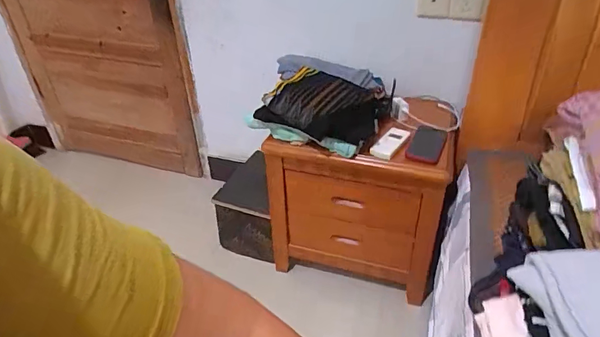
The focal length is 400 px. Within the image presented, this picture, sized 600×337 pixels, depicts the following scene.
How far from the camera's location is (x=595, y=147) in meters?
0.45

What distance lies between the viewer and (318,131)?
951 mm

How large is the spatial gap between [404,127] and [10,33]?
1701 mm

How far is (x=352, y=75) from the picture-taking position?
3.483 feet

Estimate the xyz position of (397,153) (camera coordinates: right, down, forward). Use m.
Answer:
(0.238, -0.038, 0.955)

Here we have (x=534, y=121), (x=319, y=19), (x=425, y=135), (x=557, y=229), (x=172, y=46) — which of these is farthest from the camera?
(x=172, y=46)

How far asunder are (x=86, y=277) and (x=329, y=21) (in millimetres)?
1248

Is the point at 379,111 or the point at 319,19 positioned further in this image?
the point at 319,19

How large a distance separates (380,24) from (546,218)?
2.794ft

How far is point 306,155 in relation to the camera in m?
1.03

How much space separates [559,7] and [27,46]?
1960mm

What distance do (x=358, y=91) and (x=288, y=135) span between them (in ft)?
0.69

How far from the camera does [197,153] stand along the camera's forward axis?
1.76 metres

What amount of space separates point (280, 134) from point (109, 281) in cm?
82.5

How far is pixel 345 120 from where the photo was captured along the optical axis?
91.8 centimetres

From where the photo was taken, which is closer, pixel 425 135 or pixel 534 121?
pixel 534 121

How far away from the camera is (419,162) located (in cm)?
93.5

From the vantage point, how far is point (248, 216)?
1.25m

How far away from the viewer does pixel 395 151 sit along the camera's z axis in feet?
3.13

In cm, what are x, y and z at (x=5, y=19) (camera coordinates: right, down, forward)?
(-122.6, -62.5, 167.7)

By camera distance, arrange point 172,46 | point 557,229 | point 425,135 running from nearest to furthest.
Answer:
1. point 557,229
2. point 425,135
3. point 172,46

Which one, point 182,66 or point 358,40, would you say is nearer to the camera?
point 358,40

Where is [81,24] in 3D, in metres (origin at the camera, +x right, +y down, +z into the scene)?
(-0.890, -0.589, 1.632)
